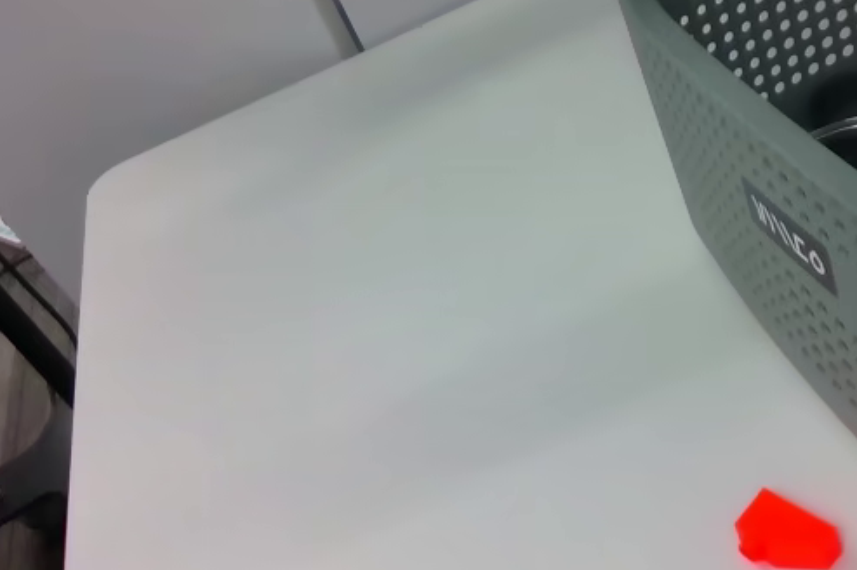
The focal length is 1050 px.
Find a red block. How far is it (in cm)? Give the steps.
Position in the image: (788, 529)
Edges: (772, 567), (804, 509)
Size in the image = sqrt((804 - 772)^2 + (567 - 509)^2) = 66 px
Actual size ≈ 2.3 cm
Depth = focal length * actual size / size in the image = 1050 * 2.3 / 66 = 36.6 cm
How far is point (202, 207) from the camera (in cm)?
70.2
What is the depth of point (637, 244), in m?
0.53
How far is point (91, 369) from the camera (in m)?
0.61
